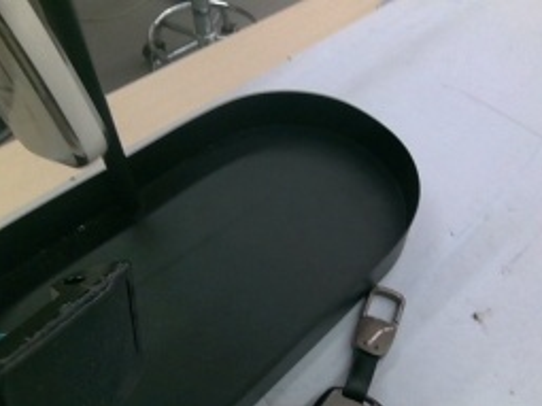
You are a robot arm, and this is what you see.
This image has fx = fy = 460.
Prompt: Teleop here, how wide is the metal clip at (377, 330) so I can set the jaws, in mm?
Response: Close to 19 mm.

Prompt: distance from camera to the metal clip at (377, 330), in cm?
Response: The metal clip at (377, 330) sits about 24.4 cm away.

